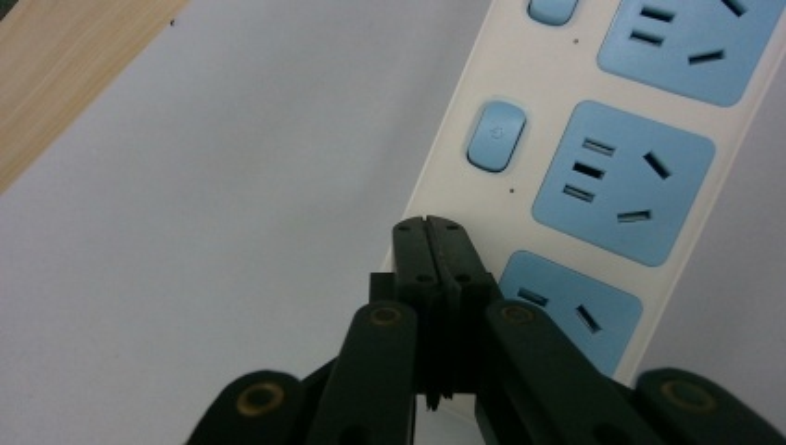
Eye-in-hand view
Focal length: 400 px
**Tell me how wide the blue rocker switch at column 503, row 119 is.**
1.2cm

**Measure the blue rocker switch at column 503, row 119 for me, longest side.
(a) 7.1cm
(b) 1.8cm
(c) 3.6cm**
(b) 1.8cm

